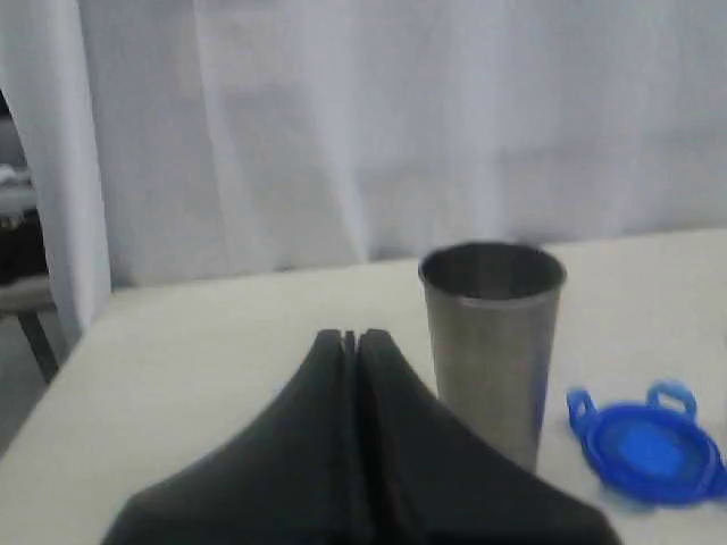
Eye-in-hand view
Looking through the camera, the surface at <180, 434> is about 444 millimeters away.
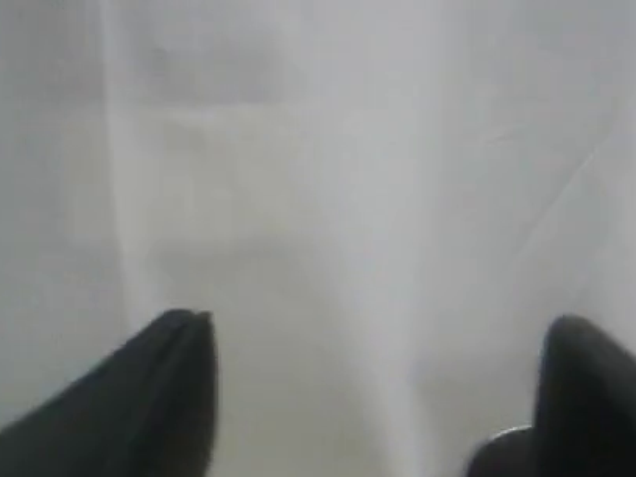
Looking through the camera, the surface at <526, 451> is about 376 millimeters away.
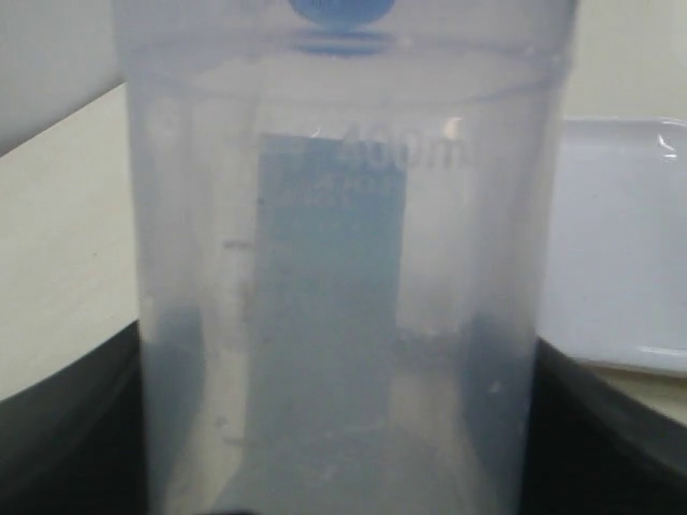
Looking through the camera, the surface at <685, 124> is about 312 millimeters away.
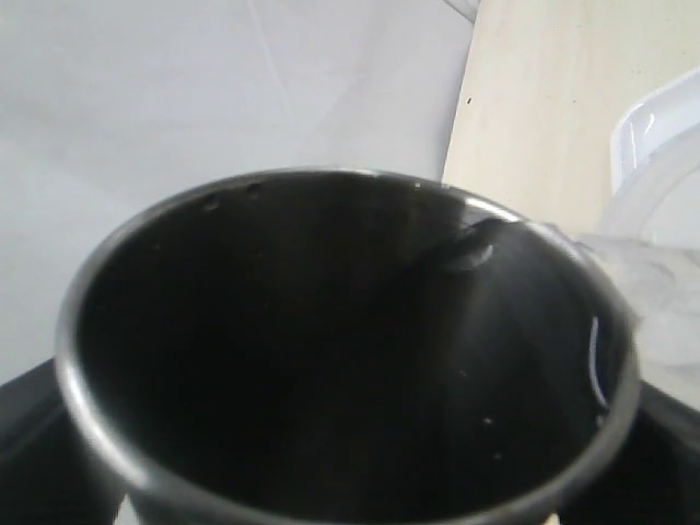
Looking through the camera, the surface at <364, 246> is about 131 millimeters away.
